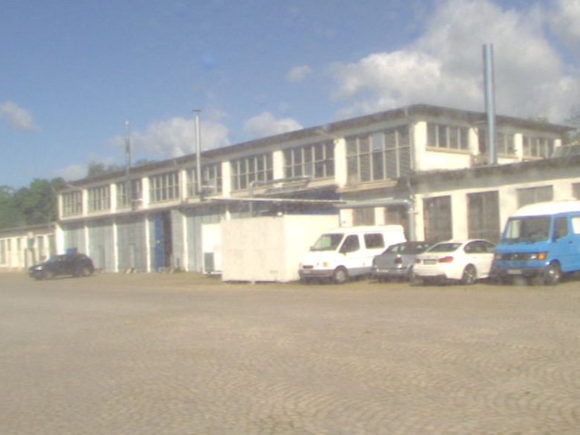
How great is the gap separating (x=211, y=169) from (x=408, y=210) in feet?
54.3

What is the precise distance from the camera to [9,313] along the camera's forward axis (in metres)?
18.7

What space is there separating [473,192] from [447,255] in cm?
863

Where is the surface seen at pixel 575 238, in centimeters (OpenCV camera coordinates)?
(856, 61, 2208)

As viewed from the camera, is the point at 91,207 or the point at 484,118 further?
the point at 91,207

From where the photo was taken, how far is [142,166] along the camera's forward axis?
2071 inches

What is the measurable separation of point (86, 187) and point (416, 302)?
158ft

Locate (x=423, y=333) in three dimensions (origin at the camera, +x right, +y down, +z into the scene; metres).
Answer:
(2.09, 1.74, 11.47)

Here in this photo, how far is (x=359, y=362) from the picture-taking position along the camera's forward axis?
8.94 metres

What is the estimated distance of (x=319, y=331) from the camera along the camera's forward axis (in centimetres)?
1203

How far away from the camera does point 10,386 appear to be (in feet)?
26.5

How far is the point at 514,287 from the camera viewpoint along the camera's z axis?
21542 mm

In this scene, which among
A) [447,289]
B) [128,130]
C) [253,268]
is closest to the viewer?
[447,289]

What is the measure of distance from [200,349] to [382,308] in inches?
234

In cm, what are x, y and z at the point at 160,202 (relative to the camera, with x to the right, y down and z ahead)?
(-899, -97, 5150)

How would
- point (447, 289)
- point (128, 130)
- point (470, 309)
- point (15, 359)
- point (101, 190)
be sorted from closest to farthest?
point (15, 359) < point (470, 309) < point (447, 289) < point (128, 130) < point (101, 190)

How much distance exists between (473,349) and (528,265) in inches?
492

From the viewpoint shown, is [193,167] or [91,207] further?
[91,207]

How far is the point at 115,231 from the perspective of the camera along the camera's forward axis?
2256 inches

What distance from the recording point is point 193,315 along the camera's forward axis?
16093 millimetres

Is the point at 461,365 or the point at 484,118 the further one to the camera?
the point at 484,118

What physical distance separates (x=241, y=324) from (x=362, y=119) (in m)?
23.6

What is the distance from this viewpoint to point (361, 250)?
93.3 ft
